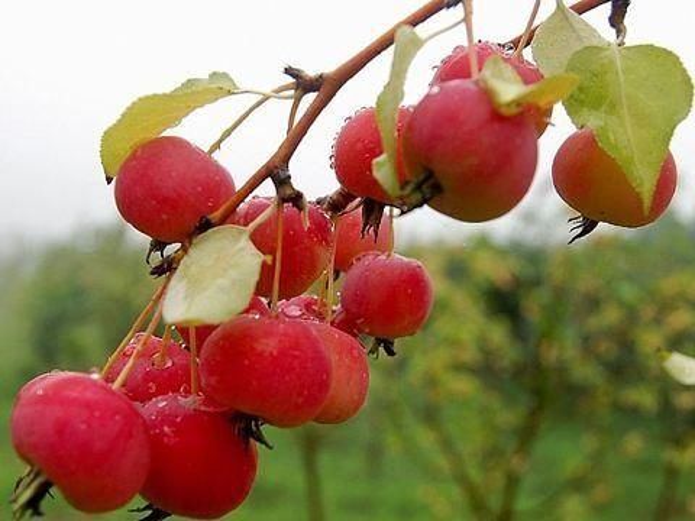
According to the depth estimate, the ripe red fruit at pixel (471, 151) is 0.36 m from the camera.
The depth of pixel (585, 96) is 0.41 m.
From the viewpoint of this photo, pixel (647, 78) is 0.41 m away.
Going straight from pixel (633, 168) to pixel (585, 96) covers 0.02 m.
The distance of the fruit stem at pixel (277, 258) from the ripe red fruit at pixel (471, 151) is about 0.06 m.
